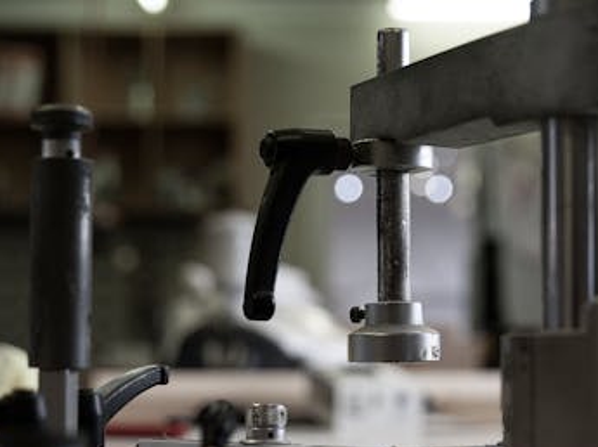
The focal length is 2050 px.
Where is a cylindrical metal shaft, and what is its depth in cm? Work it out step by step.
Pixel: (61, 264)
Endpoints: (61, 108), (61, 430)
Apparent size = 430 - 108 = 322 px
Actual size ~ 15.2 cm
Depth = focal length * actual size / apparent size = 2050 * 15.2 / 322 = 96.8 cm
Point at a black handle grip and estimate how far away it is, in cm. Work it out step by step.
Pixel: (281, 203)
Endpoints: (245, 316), (311, 130)
Apparent size = sqrt((311 - 245)**2 + (316 - 130)**2) = 197 px
Actual size ~ 9.8 cm
Depth = focal length * actual size / apparent size = 2050 * 9.8 / 197 = 102.0 cm
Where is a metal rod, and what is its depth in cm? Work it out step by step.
Pixel: (390, 191)
Endpoints: (390, 28), (394, 298)
Apparent size = sqrt((394 - 390)**2 + (298 - 28)**2) = 270 px
Actual size ~ 13.9 cm
Depth = focal length * actual size / apparent size = 2050 * 13.9 / 270 = 105.5 cm
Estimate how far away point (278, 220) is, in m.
1.019
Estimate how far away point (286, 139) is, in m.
1.022
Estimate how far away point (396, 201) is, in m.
1.051
